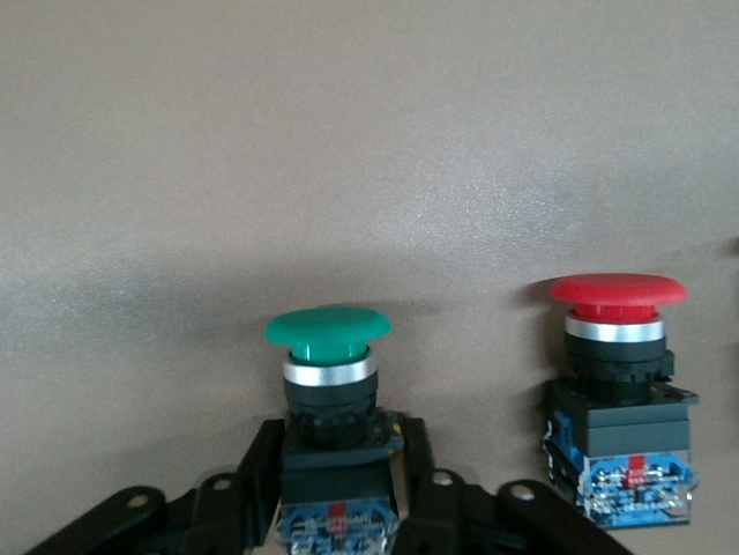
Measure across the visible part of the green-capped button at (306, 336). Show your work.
Real span ≈ 3.5 cm
Endpoints: (266, 336), (382, 336)
Span in pixels = 382 − 266 = 116 px
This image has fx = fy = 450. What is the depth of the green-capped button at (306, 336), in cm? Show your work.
Depth = focal length × real span / span in pixels = 450 × 3.5 / 116 = 13.6 cm
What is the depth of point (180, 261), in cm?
15.5
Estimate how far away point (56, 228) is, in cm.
15.3
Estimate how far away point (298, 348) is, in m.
0.132
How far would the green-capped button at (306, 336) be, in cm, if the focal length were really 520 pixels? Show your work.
Depth = focal length × real span / span in pixels = 520 × 3.5 / 116 = 15.7 cm
